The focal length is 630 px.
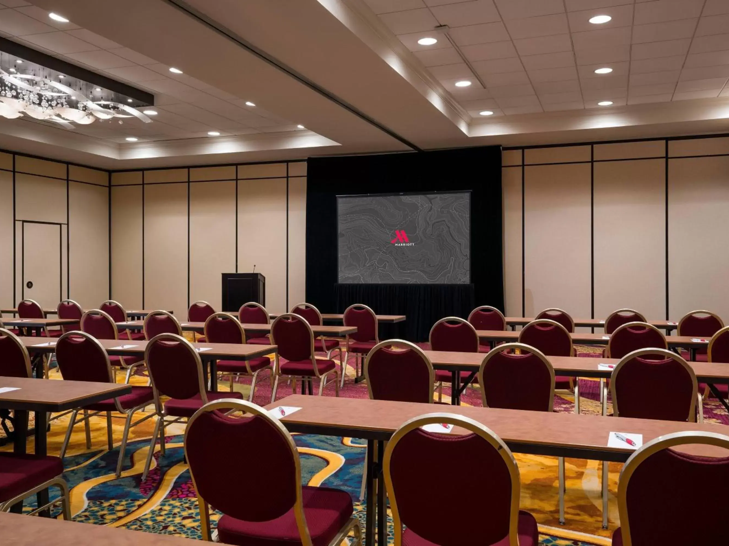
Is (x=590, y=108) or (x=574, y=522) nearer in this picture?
(x=574, y=522)

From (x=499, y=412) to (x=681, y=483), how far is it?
1.13 meters

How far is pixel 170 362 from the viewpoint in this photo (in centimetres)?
396

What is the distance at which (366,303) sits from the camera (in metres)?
11.2

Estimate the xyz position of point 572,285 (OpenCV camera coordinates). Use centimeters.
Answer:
(351, 21, 1055)

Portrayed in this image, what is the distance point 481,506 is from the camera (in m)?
1.84

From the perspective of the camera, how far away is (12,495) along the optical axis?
2.60 metres

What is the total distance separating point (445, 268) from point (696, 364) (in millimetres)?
6876

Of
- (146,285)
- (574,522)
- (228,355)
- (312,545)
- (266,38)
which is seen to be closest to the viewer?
(312,545)

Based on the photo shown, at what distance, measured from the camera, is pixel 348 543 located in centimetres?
301

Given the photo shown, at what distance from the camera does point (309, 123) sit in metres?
9.32

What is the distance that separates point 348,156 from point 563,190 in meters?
3.88

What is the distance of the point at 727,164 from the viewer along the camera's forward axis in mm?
9709

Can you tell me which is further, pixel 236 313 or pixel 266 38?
pixel 236 313

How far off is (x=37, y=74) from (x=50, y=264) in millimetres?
5384

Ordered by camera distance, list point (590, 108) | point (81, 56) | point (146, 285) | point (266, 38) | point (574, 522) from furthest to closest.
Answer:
point (146, 285), point (590, 108), point (81, 56), point (266, 38), point (574, 522)

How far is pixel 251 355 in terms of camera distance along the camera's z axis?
14.4 ft

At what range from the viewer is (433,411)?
9.57 ft

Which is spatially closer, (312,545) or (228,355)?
(312,545)

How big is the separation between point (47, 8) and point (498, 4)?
391 centimetres

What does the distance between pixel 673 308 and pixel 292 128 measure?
703cm

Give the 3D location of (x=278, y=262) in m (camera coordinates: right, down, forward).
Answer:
(-1.71, -0.21, 12.44)

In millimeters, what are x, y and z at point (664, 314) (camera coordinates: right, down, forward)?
(4853, 678, 10089)
